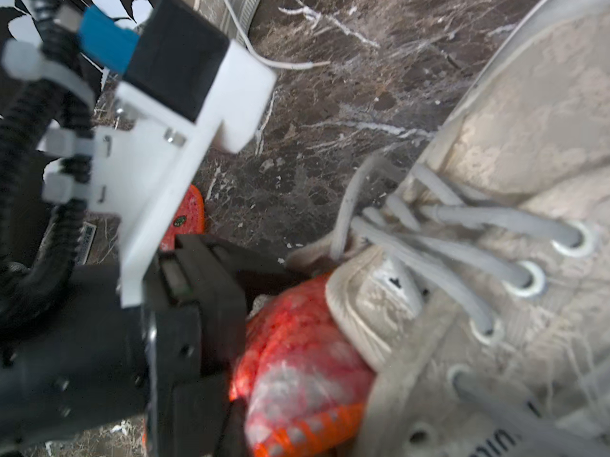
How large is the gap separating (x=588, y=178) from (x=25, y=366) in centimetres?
16.7

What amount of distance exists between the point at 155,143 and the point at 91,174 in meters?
0.02

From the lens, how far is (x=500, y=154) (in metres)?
0.11

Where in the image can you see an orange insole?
(299, 375)

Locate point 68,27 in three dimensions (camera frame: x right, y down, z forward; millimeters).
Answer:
(-68, -54, 83)

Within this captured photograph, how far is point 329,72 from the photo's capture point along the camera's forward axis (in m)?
0.31

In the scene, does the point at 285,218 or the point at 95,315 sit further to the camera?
the point at 285,218

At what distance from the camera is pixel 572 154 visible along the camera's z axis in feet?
0.34

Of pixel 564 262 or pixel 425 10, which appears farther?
pixel 425 10

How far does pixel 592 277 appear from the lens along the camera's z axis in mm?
96

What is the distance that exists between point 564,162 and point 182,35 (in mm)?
117

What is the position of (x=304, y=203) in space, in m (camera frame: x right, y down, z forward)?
(-0.003, -0.019, 0.271)

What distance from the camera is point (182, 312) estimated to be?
0.08m

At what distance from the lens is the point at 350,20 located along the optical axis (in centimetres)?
31.5

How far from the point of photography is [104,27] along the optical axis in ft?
0.29

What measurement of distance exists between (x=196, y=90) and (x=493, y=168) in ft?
0.30

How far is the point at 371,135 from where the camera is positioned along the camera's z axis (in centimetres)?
26.2
